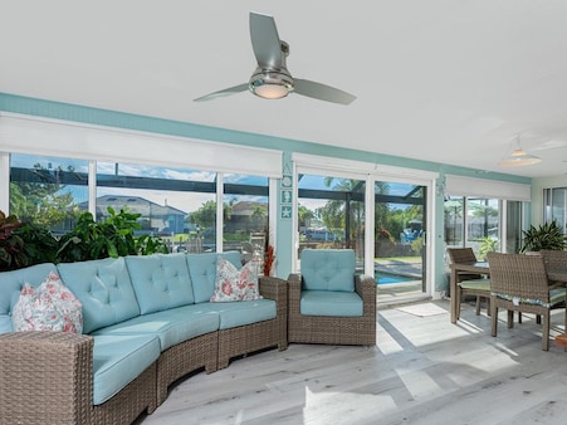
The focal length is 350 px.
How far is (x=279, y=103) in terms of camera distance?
3332 mm

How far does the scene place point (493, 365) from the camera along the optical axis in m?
3.03

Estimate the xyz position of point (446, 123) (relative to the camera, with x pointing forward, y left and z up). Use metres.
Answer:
(3.84, -1.78, 0.96)

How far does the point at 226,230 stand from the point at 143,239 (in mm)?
1151

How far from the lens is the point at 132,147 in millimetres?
3645

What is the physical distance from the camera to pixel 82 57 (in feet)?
7.99

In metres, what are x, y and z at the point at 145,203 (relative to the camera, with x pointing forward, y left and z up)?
(3.91, 1.56, 0.10)

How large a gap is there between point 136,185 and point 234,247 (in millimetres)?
1374

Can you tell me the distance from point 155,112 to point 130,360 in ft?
8.46

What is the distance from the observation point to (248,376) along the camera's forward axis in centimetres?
272

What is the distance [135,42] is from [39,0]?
0.52 meters

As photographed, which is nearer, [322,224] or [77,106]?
[77,106]

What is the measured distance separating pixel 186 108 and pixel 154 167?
0.85m

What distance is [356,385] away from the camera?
2.59 metres

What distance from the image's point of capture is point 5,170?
3.18 metres

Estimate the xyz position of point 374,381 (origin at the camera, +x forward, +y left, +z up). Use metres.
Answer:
(2.66, -0.70, -1.32)

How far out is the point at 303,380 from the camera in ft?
8.74

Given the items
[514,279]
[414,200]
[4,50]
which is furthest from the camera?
[414,200]

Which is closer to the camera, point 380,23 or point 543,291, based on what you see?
point 380,23

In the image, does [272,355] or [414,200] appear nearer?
[272,355]

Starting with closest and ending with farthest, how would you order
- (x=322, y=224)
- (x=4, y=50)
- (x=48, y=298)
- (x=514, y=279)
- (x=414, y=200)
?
(x=48, y=298), (x=4, y=50), (x=514, y=279), (x=322, y=224), (x=414, y=200)

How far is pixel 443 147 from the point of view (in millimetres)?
4950

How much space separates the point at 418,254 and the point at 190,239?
4005 millimetres
